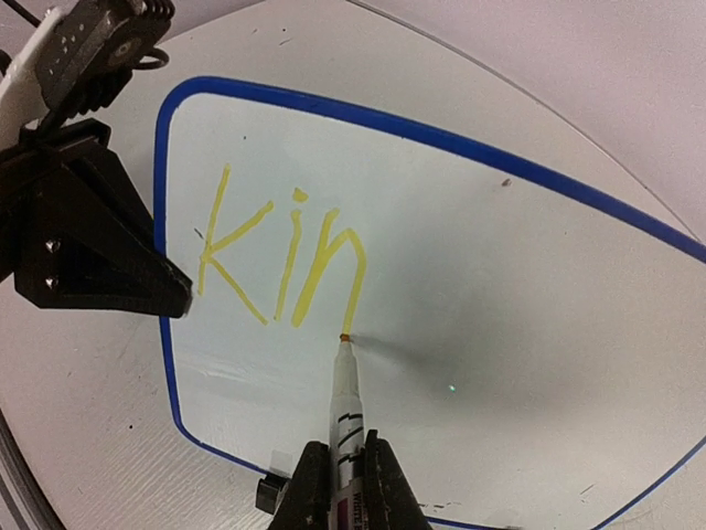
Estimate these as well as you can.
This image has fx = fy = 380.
Any idea how far the whiteboard at [519, 265] is from the marker at [344, 409] in centimeters? Format: JSON Answer: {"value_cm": 6.9}
Any idea how far the spot at pixel [128, 182] is from the spot at pixel [589, 458] in centimeters? Format: JSON Answer: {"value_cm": 26.0}
Any idea how far the spot at pixel [298, 173] is from the spot at pixel [246, 76] in centimeters? Format: JSON Answer: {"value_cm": 39.2}
Any idea how far the spot at pixel [496, 213] is from the spot at pixel [211, 479] in centimeters? Format: JSON Answer: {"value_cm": 24.2}
